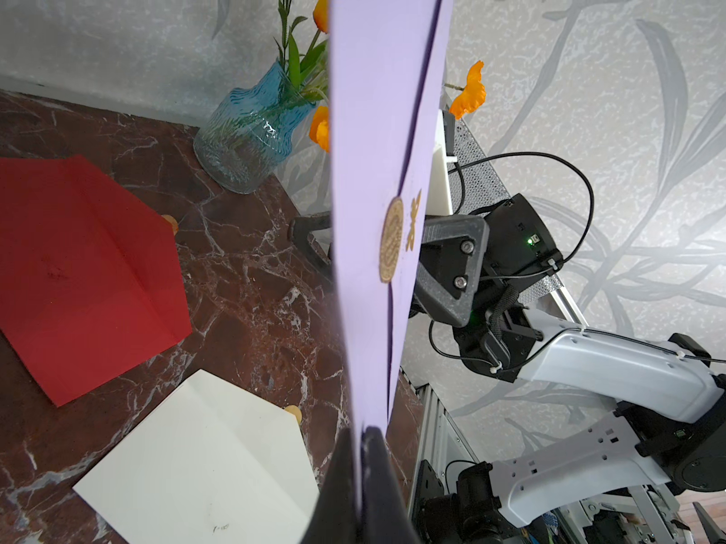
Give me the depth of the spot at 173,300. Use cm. Roughly 33.7 cm from the viewpoint.
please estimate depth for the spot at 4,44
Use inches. Roughly 12.6 in from the viewpoint.
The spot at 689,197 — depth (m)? I'd say 0.559 m.
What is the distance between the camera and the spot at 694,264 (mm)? Roughly 582 mm from the viewpoint.
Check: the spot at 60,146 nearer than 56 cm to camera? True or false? True.
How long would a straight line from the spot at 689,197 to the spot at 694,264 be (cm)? The distance is about 12.0 cm.
